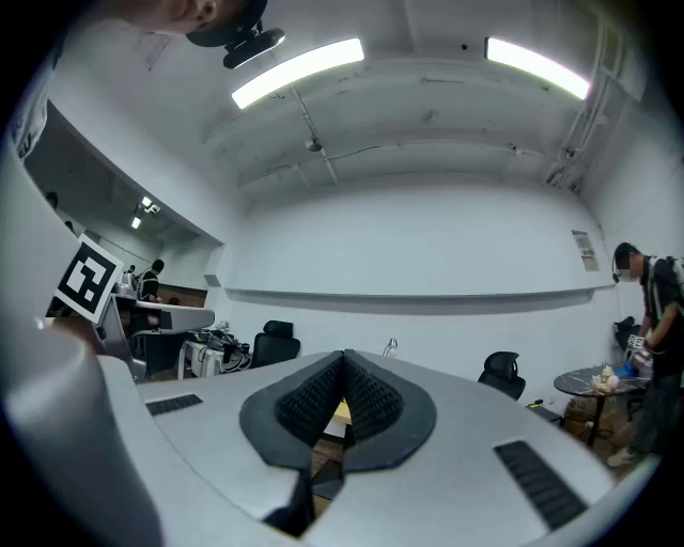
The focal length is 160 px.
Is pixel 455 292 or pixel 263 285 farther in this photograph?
pixel 263 285

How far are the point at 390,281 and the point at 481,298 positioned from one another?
37.62 inches

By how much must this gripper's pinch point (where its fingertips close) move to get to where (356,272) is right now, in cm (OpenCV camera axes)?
(14.0, -4.2, 150.3)

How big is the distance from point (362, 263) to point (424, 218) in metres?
0.864

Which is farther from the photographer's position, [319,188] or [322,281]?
[319,188]

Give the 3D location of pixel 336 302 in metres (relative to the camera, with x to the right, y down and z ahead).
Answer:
(-0.075, 0.334, 1.712)

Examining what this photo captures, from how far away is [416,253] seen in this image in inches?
59.31

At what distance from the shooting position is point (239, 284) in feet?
6.655

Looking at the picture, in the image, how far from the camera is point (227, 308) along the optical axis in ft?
6.988

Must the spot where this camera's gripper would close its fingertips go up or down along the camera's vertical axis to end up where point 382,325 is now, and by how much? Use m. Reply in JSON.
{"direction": "down", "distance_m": 0.464}

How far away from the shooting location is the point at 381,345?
1.425m

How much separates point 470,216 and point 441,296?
101.0 cm

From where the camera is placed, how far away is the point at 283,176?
7.256ft

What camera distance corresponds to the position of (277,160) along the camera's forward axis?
6.970 feet

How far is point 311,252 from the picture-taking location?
1.866 m

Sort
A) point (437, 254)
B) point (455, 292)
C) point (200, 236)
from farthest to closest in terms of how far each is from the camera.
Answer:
point (200, 236)
point (437, 254)
point (455, 292)

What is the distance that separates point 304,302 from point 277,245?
88.8 centimetres

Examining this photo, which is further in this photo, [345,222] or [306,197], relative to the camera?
[306,197]

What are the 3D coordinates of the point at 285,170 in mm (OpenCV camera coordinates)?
(-836, -1484, 2061)

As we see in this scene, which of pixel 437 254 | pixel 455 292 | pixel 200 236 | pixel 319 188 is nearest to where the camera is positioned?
pixel 455 292

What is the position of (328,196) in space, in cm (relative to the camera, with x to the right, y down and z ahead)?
(-20.8, -108.9, 218.5)

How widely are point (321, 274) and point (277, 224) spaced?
1166 mm

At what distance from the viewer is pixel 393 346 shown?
98.8cm

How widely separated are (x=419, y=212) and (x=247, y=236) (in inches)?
99.94

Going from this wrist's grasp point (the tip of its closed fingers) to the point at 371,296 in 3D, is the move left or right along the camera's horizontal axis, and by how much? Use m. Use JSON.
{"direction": "right", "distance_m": 0.281}

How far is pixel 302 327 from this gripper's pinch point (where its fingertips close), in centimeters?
175.1

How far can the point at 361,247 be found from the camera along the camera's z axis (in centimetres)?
170.6
